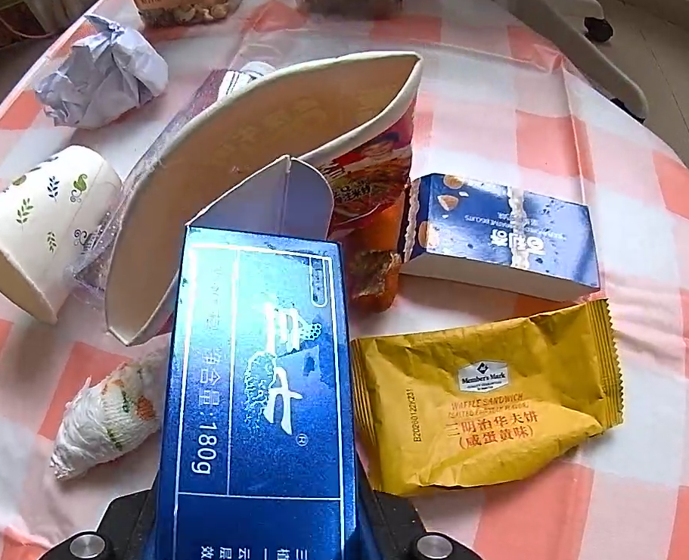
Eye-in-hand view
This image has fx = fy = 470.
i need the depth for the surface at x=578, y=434 180 mm, roughly.
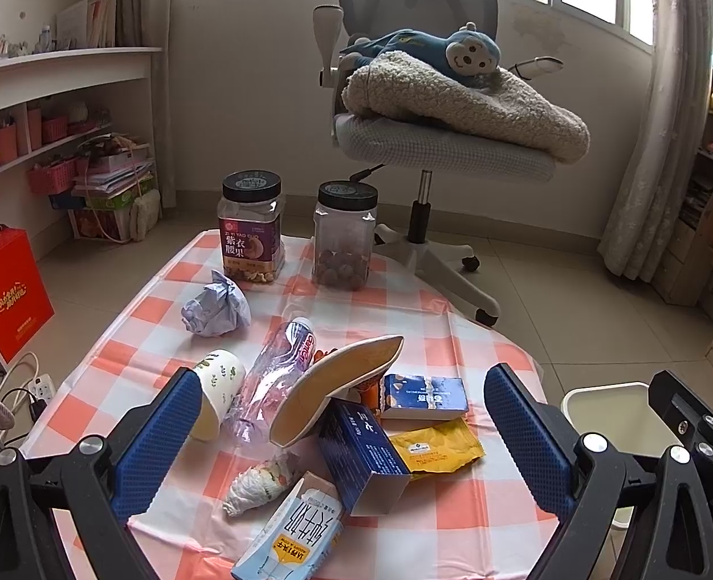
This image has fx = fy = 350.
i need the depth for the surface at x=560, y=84 1057 mm, roughly.
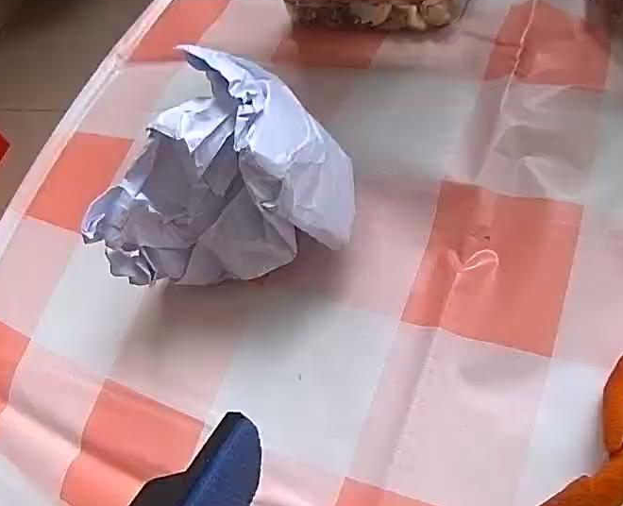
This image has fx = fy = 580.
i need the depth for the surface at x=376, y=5 256 mm, roughly.
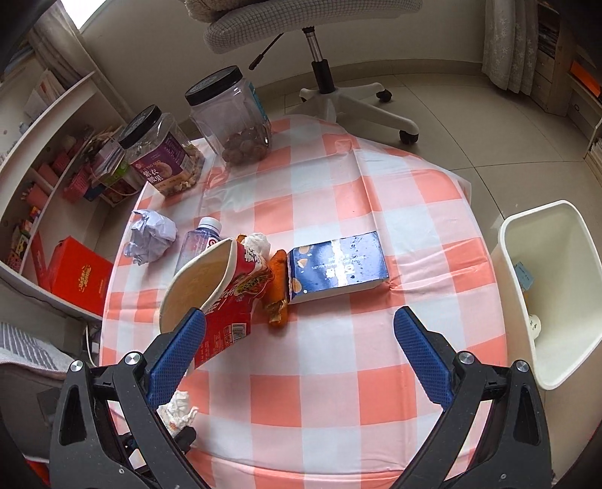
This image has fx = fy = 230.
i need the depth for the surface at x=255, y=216 307 mm, roughly.
